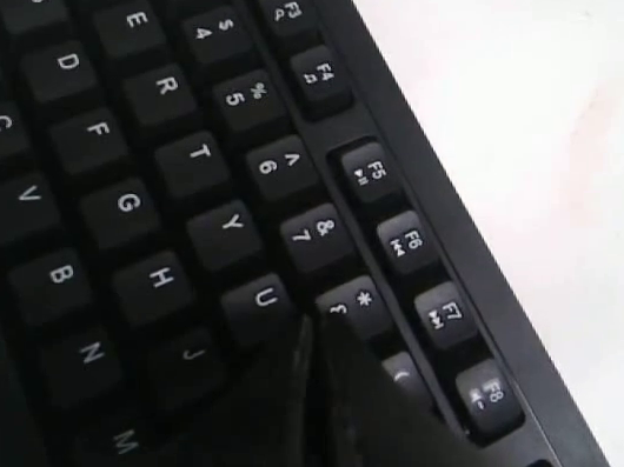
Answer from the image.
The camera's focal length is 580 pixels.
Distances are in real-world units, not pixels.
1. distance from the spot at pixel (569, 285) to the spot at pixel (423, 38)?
about 8.6 cm
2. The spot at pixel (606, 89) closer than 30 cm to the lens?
yes
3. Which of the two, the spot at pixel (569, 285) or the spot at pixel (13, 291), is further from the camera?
the spot at pixel (569, 285)
